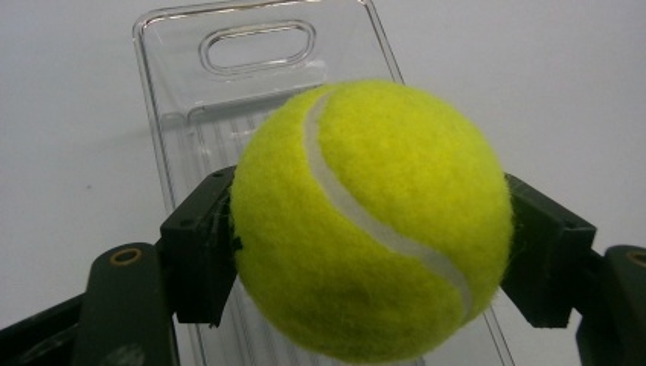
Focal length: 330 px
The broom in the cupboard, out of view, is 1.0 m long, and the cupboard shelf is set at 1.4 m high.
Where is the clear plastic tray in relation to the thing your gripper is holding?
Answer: The clear plastic tray is behind and beneath the tennis ball held between your gripper's jaws.
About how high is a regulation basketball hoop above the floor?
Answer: About 3.05 m (10 feet)
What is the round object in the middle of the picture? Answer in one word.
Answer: Ball
What's the depth of point 331,234 in this frame, in centimeters? Number only.
Answer: 5
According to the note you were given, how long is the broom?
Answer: 1.0 m
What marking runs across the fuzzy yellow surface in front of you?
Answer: A curved pale grey line
